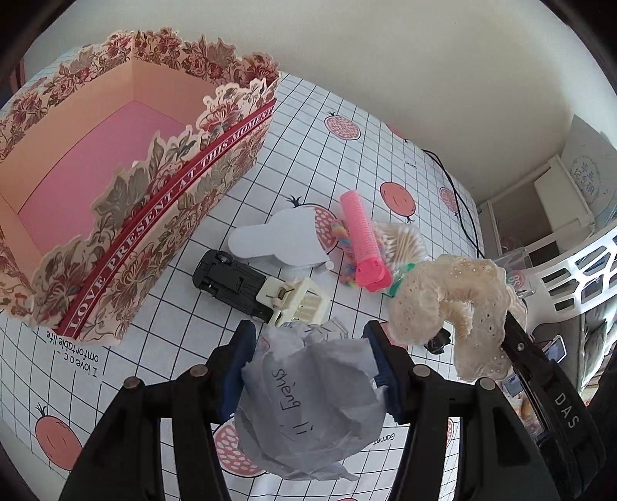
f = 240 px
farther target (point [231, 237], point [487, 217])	point [487, 217]
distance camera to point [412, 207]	337 millimeters
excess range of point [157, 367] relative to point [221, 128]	23 millimeters
